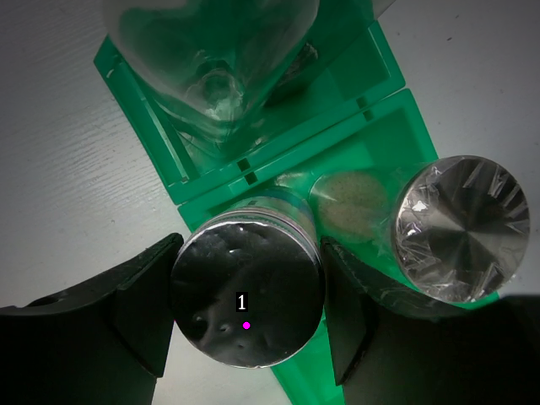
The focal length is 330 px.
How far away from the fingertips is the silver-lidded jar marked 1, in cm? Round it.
~4 cm
